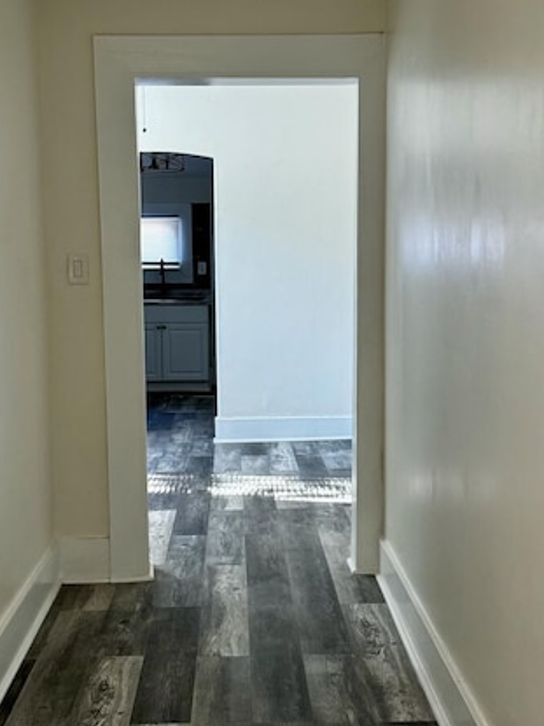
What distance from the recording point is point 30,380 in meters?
3.31

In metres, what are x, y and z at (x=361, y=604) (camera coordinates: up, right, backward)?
(-0.92, 0.34, -3.48)

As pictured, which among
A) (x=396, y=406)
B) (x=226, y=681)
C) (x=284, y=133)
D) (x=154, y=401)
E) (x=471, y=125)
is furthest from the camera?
(x=154, y=401)

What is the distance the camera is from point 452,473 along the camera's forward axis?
248 centimetres

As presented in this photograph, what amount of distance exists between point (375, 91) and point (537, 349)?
2.07 metres

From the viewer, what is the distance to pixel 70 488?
372 cm

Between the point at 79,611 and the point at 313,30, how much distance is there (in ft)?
7.81

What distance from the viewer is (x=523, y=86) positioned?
5.98ft

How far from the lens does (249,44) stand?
3.53m

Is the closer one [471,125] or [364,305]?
[471,125]

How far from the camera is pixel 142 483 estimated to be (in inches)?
146

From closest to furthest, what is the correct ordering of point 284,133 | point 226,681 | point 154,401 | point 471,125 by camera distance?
point 471,125, point 226,681, point 284,133, point 154,401

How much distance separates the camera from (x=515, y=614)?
6.35 feet

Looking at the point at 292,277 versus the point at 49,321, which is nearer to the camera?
the point at 49,321

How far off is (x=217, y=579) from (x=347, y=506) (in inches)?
49.0

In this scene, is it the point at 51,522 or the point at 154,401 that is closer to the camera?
the point at 51,522

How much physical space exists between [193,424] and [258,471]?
1.68m

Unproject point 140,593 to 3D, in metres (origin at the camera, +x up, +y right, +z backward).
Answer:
(-0.91, -0.52, -3.61)

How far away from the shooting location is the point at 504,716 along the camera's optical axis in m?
2.01

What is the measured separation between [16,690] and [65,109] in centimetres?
211

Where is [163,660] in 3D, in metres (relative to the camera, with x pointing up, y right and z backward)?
(-0.97, -0.36, -3.00)

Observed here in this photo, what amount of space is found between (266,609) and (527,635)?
5.61ft

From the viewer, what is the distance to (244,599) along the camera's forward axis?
3534 mm
